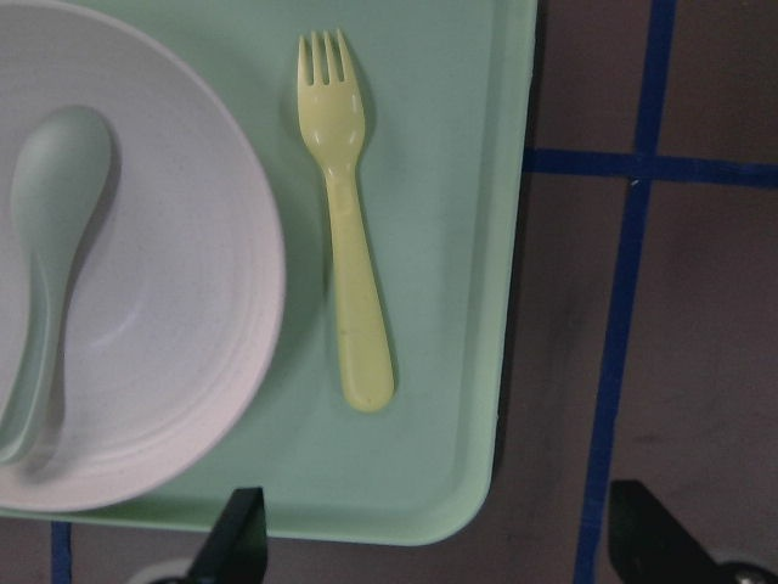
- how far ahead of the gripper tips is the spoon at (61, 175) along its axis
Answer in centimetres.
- 6.9 cm in the pointing direction.
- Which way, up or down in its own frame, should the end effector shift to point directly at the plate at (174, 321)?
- To aim directly at the plate at (174, 321), the end effector must shift, in its own frame, up.
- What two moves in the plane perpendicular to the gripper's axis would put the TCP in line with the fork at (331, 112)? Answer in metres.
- To center the fork at (331, 112) on the tool axis, the gripper moves 0.037 m left and 0.122 m up.
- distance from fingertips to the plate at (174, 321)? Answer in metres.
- 0.139 m from the fingertips.
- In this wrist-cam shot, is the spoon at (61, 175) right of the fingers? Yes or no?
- no
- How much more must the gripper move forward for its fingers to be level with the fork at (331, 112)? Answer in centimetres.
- I'd say 7.6 cm.
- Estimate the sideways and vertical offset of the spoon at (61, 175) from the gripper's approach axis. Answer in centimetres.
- It's 14.2 cm left and 9.7 cm up in the gripper's frame.
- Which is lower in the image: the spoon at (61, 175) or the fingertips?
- The fingertips are lower in the image.
